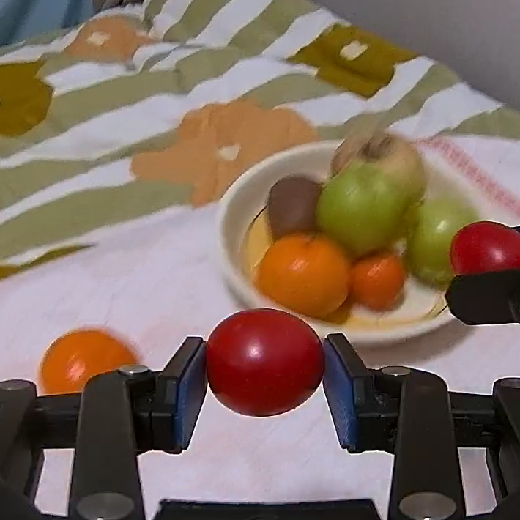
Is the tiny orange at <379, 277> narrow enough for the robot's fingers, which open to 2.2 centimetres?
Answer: no
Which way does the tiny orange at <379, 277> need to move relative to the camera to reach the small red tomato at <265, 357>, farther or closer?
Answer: closer
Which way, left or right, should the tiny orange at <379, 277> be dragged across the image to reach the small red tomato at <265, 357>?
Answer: left
